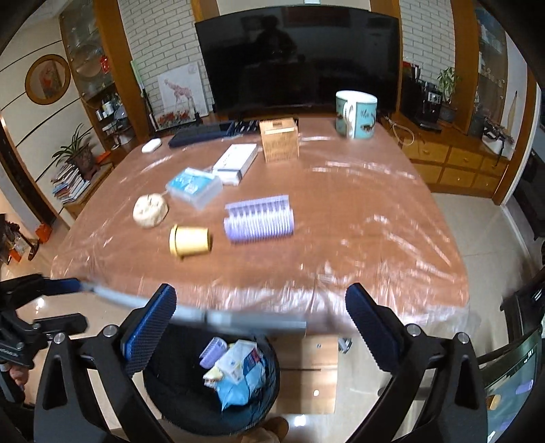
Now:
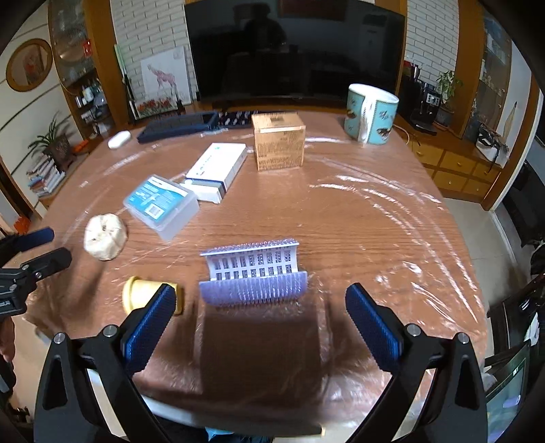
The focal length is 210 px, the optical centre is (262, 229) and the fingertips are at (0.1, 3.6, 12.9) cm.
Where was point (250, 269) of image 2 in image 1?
[258, 216]
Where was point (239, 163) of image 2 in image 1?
[252, 157]
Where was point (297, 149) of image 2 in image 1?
[293, 145]
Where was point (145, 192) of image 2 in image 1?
[182, 179]
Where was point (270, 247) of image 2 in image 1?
[271, 201]
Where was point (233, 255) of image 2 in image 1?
[246, 208]
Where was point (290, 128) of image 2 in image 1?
[287, 129]
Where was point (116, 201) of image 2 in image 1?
[155, 189]
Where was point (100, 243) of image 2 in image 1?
[148, 212]
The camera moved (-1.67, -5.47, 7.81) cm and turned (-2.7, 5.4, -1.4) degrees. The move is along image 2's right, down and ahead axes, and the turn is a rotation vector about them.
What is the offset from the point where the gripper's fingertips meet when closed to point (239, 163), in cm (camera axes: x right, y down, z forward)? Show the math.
Same point in image 1: (252, 157)
Lens distortion: too large to triangulate
Depth ≈ 24.9 cm
Right of the camera ≈ -2.8 cm
Down from the camera ≈ -8.1 cm
From the fingertips = (right, down, depth) - fingertips = (-2.8, -8.1, 24.9) - (0.1, 3.6, 12.9) = (-2.9, -11.7, 12.0) cm
Between the fingers? no
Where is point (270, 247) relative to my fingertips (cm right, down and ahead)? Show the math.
Same point in image 1: (271, 201)
Lens distortion: small
Corrected for the turn = (271, 201) rotated by (2.7, -5.4, 1.4) degrees = (252, 191)
Parallax in y = 191 - 247 = -56 px
Pixels from centre = 191 - 229 = -38 px
Depth = (focal length × move down - pixels from centre × move ahead) / parallax = (210 × (-5.47) - (-38) × 7.81) / (-56) = (-1148.7 - (-296.78)) / (-56) = -851.92 / (-56) = 15.2 cm
Right of the camera = (x - centre x) × depth / focal length = (270 - 262) × 15.2 / 210 = 0.6 cm
Down from the camera = (y - centre y) × depth / focal length = (247 - 229) × 15.2 / 210 = 1.3 cm
From the fingertips = (right, down, depth) - fingertips = (0.6, 1.3, 15.2) - (0.1, 3.6, 12.9) = (0.5, -2.3, 2.3) cm
Between the fingers? no
